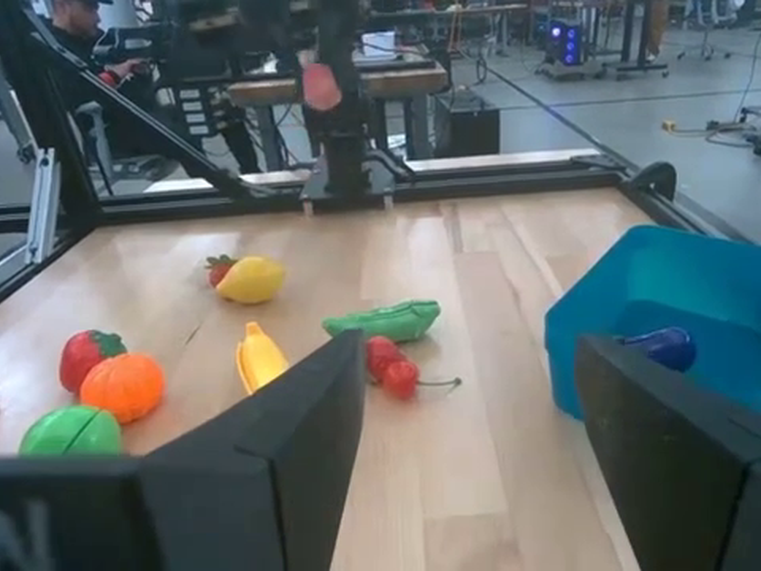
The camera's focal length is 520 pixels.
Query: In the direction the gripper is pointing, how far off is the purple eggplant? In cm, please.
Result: 21.9 centimeters
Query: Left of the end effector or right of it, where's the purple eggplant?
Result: right
